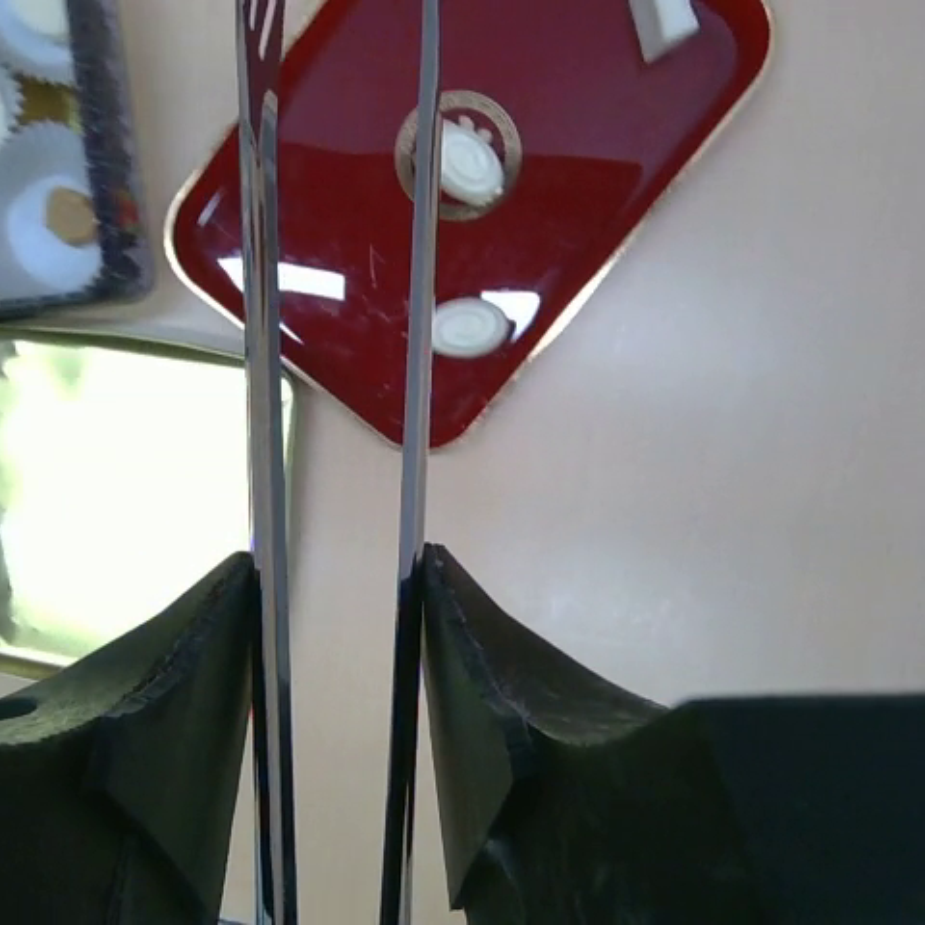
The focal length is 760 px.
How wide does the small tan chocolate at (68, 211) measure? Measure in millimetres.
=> 23
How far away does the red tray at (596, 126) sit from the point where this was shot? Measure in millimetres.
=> 325
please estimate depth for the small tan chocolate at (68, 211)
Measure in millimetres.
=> 340
